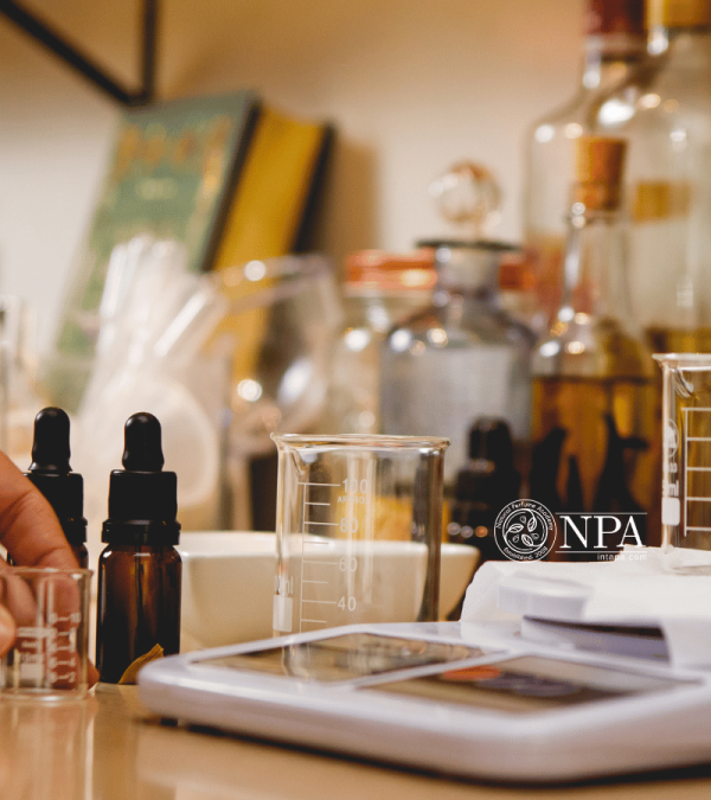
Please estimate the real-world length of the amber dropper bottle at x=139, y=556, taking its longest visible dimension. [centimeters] 8.8 centimeters.
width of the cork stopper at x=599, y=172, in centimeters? 1.9 centimeters.
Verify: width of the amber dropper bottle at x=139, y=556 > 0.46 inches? Yes.
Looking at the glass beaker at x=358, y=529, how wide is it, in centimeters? 5.5 centimeters.
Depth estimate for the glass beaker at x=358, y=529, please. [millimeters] 614 millimeters.
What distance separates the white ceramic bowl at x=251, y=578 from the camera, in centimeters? 66.6 centimeters.
